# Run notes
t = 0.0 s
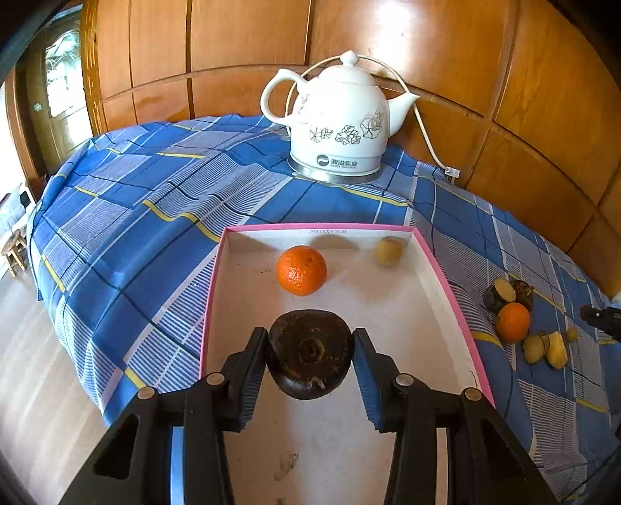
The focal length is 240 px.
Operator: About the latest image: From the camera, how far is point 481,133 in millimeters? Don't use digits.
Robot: Three hundred twenty-two millimetres.
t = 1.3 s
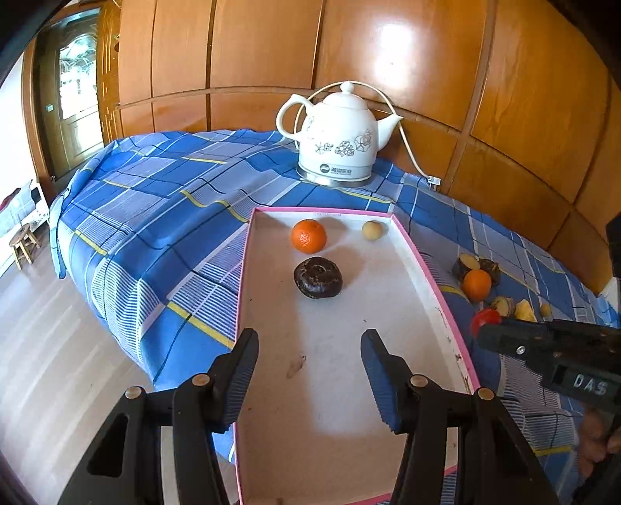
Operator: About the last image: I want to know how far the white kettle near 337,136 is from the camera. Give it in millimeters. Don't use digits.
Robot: Three hundred fifty-two millimetres.
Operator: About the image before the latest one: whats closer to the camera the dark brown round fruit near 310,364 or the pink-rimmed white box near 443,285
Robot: The dark brown round fruit.
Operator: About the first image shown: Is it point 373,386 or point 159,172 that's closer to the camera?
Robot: Point 373,386.
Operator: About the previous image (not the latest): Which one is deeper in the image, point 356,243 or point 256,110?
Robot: Point 256,110.
